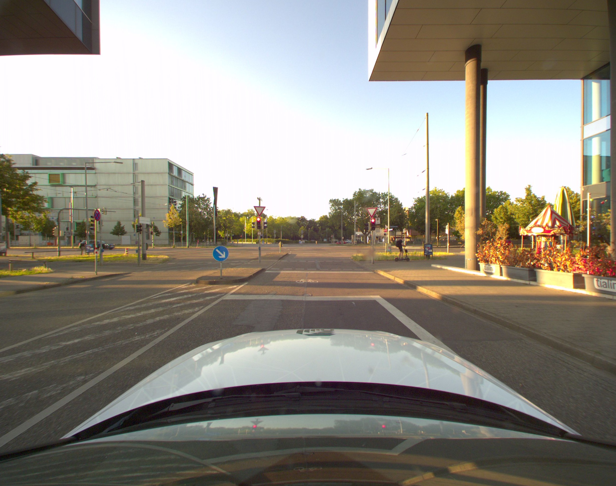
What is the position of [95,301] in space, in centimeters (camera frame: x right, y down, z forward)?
(-574, 158, 610)

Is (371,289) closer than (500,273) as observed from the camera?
Yes

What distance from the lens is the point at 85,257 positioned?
2083cm

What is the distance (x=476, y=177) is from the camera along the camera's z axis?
1097 cm

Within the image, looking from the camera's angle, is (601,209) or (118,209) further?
(118,209)

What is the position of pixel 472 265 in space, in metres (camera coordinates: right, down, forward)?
(7.69, 1.14, 11.09)

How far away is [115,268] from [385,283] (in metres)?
16.4

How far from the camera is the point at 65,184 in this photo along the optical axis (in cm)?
6994

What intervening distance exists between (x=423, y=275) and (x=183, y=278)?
997 centimetres

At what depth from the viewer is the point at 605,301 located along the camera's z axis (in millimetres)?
5056

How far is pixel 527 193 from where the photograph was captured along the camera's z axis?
78.2 feet

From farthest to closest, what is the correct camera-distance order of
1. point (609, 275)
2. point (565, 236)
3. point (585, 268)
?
1. point (565, 236)
2. point (585, 268)
3. point (609, 275)

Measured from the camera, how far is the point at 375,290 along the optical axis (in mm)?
7028

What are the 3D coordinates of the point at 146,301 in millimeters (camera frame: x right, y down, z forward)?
(-4234, 1524, 5904)

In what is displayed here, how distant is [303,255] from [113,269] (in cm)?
1422

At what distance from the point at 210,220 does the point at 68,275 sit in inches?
2535

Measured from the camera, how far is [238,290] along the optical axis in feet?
23.3

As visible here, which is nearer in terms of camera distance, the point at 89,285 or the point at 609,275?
the point at 609,275

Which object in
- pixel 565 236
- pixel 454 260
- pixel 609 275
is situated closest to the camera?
pixel 609 275

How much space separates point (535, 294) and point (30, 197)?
138ft

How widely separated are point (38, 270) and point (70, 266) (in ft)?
7.48

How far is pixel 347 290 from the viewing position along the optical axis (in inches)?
281

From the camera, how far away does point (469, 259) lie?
11.1 meters
